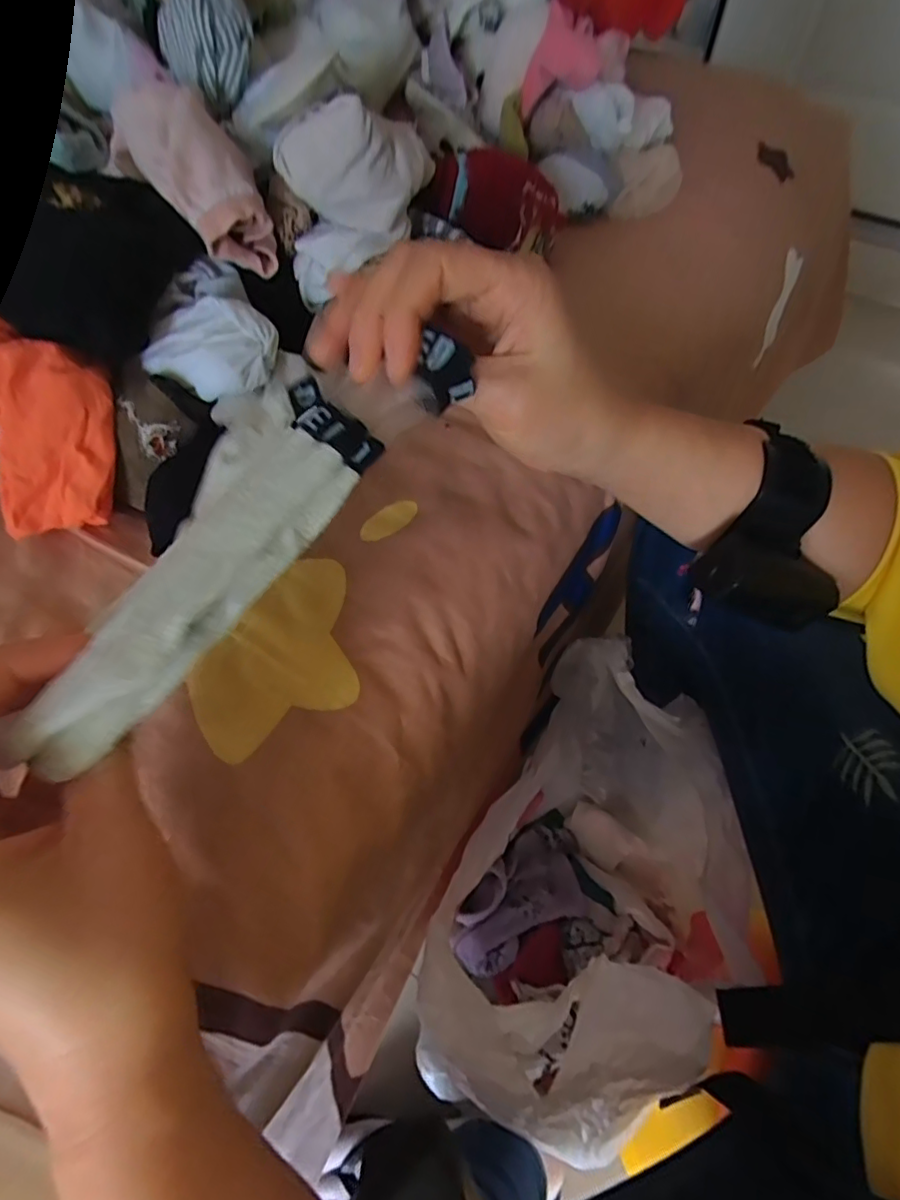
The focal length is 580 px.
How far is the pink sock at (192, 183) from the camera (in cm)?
32.5
